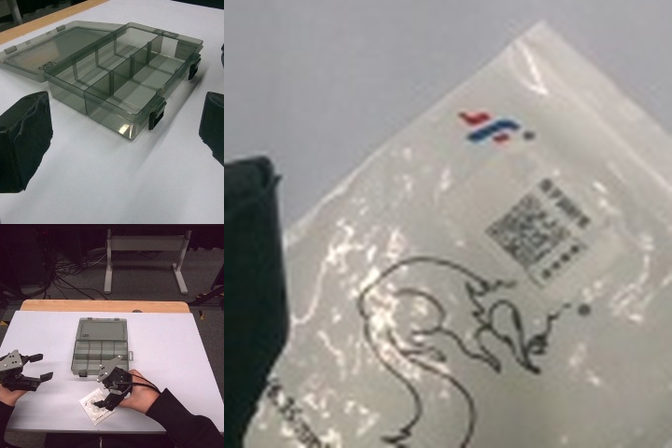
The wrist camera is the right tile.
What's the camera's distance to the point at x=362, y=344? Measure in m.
approximately 0.156m
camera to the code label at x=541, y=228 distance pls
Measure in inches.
approximately 6.1in
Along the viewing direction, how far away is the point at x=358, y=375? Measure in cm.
approximately 15.4cm
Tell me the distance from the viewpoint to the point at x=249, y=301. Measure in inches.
approximately 3.5in
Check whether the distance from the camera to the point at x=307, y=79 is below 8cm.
no
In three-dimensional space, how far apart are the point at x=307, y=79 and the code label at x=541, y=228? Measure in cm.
approximately 5.8cm
